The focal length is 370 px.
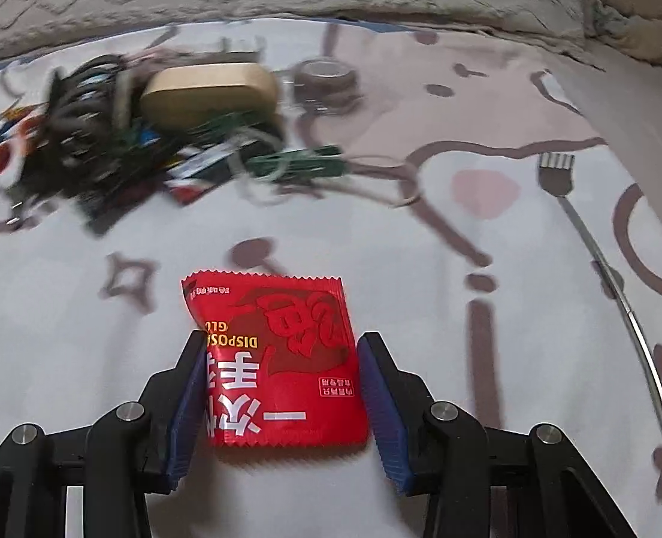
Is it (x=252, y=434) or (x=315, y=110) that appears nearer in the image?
(x=252, y=434)

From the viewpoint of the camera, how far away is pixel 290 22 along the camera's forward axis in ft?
0.96

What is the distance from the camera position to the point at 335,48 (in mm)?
291

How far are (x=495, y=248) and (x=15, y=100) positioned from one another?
486mm

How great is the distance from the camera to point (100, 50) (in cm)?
29.4

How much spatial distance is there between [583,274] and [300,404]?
5.66 inches

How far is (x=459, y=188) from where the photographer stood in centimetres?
19.0

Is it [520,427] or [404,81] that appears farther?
[404,81]

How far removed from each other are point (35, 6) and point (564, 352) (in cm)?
82.8

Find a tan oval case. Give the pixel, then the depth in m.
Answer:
[209,90], 0.186 m

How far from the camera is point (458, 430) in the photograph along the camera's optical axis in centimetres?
7.5

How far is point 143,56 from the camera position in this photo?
22.2 cm

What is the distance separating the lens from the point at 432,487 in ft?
0.23

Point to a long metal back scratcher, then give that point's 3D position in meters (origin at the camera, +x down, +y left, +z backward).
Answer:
(601, 266), at (0.001, -0.139, -0.152)

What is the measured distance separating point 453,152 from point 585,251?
0.10 m

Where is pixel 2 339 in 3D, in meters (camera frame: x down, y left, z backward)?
(0.034, 0.139, -0.110)

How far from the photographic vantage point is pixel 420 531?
8.8cm

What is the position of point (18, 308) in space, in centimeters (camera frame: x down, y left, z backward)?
(2.0, 13.8, -12.1)

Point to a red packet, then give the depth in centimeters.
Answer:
(284, 362), 11.2 centimeters

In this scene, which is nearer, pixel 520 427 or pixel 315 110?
pixel 520 427
